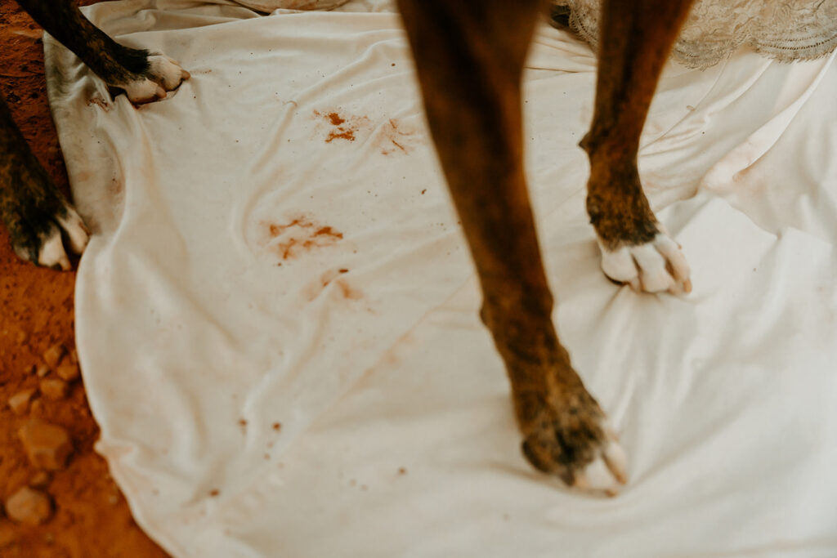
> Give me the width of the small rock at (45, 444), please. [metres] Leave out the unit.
0.040
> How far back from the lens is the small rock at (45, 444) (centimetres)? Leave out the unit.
53.5
